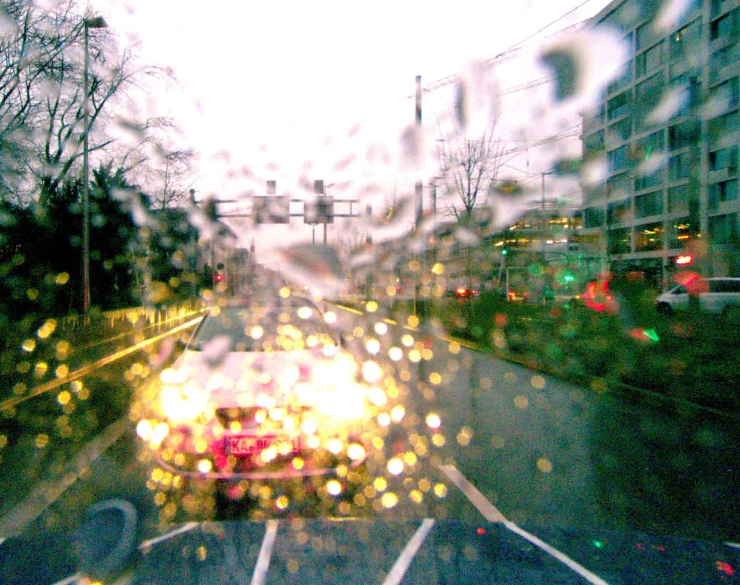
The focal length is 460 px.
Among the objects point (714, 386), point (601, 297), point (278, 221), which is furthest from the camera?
point (601, 297)

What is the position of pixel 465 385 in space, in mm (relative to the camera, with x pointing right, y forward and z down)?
(1390, 7688, 1463)

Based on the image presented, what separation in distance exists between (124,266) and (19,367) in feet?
45.1

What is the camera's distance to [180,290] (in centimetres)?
3169

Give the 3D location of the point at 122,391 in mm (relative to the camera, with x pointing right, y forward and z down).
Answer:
(-4064, 6847, 1633)

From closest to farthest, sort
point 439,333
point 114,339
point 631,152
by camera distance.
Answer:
point 114,339 < point 439,333 < point 631,152

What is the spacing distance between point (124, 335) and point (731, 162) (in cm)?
5034

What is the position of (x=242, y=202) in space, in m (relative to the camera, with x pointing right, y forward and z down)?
(-8.07, 27.47, -5.62)

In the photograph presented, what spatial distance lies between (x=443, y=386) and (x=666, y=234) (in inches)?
2143

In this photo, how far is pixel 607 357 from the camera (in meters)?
9.67

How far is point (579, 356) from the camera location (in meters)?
10.4

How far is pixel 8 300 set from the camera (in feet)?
39.8

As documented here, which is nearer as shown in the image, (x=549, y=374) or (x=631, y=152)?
(x=549, y=374)

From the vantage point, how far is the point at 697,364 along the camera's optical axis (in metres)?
9.55

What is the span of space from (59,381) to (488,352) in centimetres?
841

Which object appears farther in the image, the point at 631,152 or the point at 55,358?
the point at 631,152

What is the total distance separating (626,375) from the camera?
8011 millimetres

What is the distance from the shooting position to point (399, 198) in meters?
24.7

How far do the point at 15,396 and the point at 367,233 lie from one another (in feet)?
95.8

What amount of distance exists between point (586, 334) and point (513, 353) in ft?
17.8

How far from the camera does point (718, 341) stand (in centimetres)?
1279

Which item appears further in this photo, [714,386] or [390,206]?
[390,206]

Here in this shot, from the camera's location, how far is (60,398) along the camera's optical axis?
6481 millimetres
